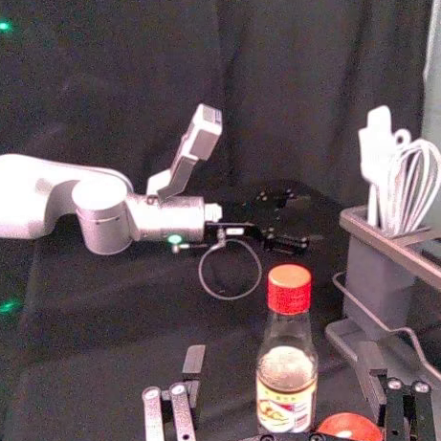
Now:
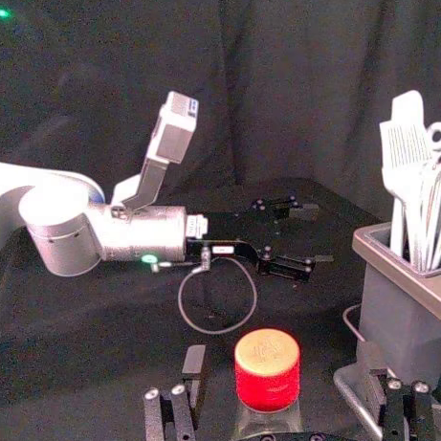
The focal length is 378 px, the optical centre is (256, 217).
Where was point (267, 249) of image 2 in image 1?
[270, 230]
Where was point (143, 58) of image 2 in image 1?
[152, 73]
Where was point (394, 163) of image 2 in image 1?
[370, 158]
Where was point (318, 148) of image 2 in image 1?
[304, 155]
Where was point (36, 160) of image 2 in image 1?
hidden
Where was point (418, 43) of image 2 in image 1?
[390, 63]
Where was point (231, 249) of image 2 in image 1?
[242, 230]
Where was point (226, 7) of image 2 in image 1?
[224, 30]
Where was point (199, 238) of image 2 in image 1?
[215, 222]
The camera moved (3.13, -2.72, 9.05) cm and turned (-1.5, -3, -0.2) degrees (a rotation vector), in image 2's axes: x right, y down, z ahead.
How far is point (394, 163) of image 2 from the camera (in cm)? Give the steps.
Match in image 1: (370, 158)
Lens distortion: small
With the camera's turn undone = (370, 158) rotated by (1.5, 3, 0.2) degrees = (393, 147)
Parallax in y = 147 - 163 = -16 px
Pixels from centre = 147 - 217 = -70 px
Depth = (focal length * move down - pixels from centre * move ahead) / parallax = (378 * (-2.72) - (-70) * 9.05) / (-16) = (-1028.16 - (-633.5)) / (-16) = -394.66 / (-16) = 24.7 cm
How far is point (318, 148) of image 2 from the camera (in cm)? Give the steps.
Match in image 1: (304, 155)
Lens distortion: small
With the camera's turn undone = (304, 155) rotated by (1.5, 3, 0.2) degrees = (325, 144)
Parallax in x = 325 - 318 = 7 px, too small to triangulate
Depth by eye: about 86.8 cm
